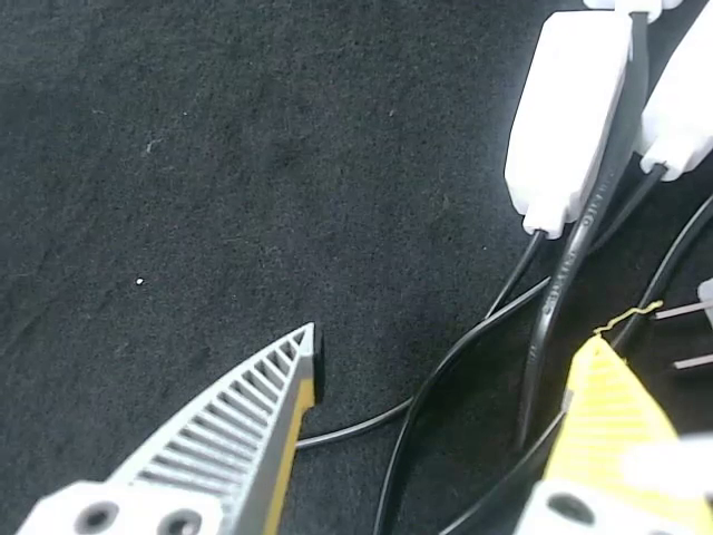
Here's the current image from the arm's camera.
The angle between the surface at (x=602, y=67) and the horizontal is 2 deg.
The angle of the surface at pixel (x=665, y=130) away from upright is 38 deg.
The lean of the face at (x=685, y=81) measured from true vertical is 70 deg.
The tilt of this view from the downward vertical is 18 deg.
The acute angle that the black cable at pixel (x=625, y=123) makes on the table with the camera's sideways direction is 69 deg.
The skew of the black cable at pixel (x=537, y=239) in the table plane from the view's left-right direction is 57 deg.
